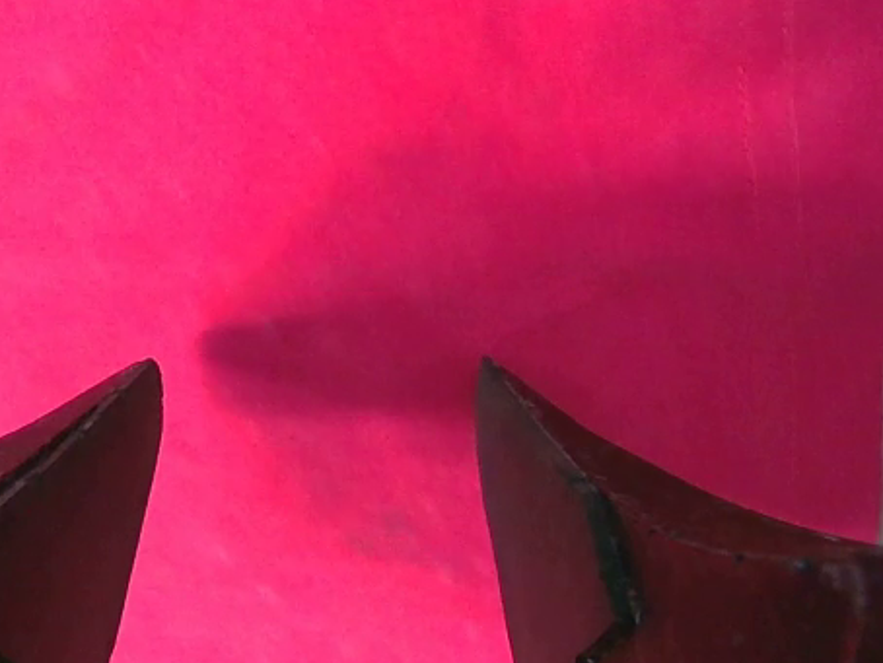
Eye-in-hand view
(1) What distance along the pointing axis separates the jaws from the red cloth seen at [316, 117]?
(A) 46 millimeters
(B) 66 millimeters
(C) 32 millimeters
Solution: C
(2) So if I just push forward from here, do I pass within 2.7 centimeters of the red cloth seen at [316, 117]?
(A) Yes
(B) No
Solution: B
